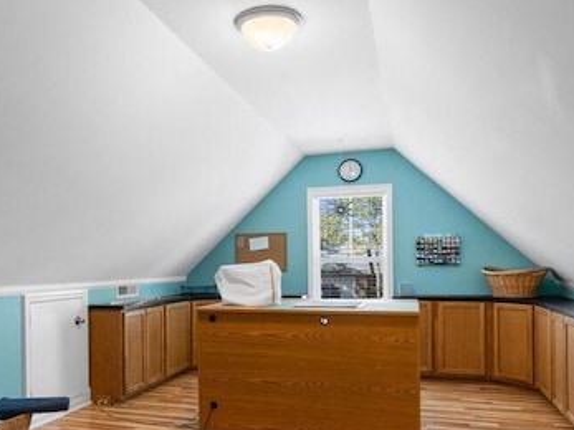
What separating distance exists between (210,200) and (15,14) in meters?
3.33

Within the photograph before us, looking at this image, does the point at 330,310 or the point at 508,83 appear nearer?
the point at 508,83

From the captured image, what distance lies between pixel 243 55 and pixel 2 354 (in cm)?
270

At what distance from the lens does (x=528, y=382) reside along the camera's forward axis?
5.18 meters

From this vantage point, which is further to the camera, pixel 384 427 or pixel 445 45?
pixel 384 427

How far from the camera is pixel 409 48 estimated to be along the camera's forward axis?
3118mm

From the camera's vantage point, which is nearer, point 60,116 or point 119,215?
point 60,116

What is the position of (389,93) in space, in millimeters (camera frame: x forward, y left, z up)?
(4322, -775, 930)

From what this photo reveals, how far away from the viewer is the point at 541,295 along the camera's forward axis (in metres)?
5.74

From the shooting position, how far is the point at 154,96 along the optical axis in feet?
11.3

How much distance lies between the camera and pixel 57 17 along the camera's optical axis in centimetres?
240

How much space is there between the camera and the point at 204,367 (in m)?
3.56

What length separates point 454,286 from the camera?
6134 mm

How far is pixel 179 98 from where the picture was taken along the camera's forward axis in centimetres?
367

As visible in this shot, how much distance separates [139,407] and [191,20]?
3.12 m

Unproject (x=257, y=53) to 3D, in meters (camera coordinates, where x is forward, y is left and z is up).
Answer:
(3.47, 0.20, 1.02)

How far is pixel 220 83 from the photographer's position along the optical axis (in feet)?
12.8

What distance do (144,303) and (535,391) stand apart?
379cm

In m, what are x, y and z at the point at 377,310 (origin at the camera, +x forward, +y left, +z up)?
(3.35, -0.56, -0.60)

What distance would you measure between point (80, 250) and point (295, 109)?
219cm

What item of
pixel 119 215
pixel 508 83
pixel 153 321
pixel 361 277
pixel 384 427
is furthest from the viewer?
pixel 361 277

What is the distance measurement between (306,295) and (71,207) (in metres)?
3.54

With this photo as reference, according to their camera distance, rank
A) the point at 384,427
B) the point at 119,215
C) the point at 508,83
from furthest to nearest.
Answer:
the point at 119,215 → the point at 384,427 → the point at 508,83
